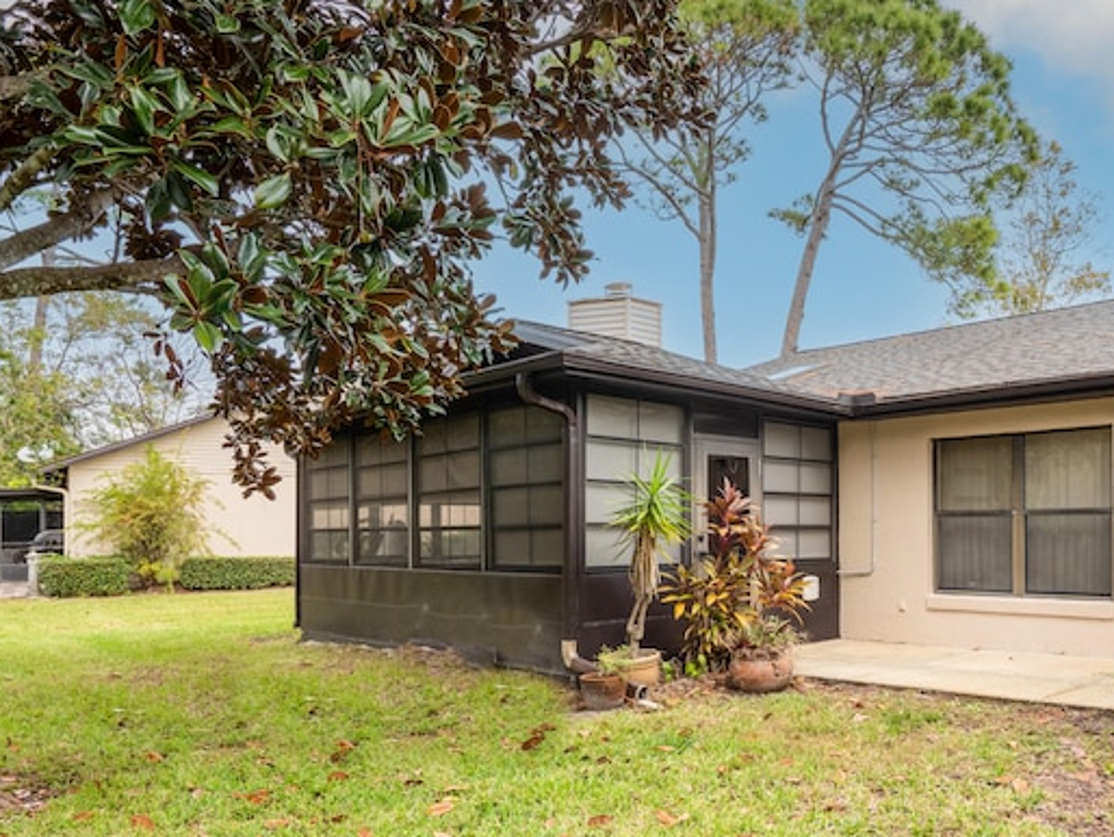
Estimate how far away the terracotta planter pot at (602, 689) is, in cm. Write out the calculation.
Endpoints: (579, 691), (626, 691)
Actual span ~ 31.6 cm
Apparent span = 626 - 579 = 47 px
Focal length ~ 980 px
Distance = focal length * actual span / apparent span = 980 * 31.6 / 47 = 658.9 cm
